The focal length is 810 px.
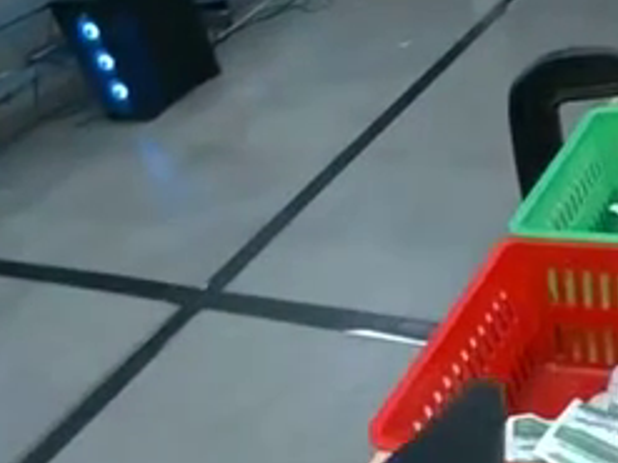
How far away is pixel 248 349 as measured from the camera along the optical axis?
1894 mm

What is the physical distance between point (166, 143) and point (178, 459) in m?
1.70

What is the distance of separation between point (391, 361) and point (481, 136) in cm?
99.3

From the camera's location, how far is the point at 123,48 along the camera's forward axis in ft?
11.04

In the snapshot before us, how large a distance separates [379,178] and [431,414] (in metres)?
2.17

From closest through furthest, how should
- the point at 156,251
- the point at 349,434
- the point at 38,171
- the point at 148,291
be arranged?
the point at 349,434, the point at 148,291, the point at 156,251, the point at 38,171

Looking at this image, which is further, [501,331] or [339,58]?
[339,58]

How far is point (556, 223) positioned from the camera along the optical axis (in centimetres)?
32.9

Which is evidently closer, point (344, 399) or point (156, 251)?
point (344, 399)

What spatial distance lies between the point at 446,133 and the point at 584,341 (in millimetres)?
2267

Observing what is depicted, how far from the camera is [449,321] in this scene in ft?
0.91

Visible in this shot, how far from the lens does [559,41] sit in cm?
289.1

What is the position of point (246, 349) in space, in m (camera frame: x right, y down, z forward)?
(-0.133, 0.268, 1.898)

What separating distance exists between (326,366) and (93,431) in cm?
51.0

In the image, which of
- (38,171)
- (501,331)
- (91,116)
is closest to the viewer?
(501,331)

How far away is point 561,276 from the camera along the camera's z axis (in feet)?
0.98

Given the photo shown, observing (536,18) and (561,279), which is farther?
(536,18)

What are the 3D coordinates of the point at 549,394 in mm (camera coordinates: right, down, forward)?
(91, 62, 298)

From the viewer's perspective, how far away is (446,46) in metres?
3.17

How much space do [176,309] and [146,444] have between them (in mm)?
478

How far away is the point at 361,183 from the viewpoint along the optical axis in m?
2.42

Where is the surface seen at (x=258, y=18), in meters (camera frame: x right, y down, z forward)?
(-0.223, -1.047, 4.234)

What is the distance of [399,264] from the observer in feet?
6.52
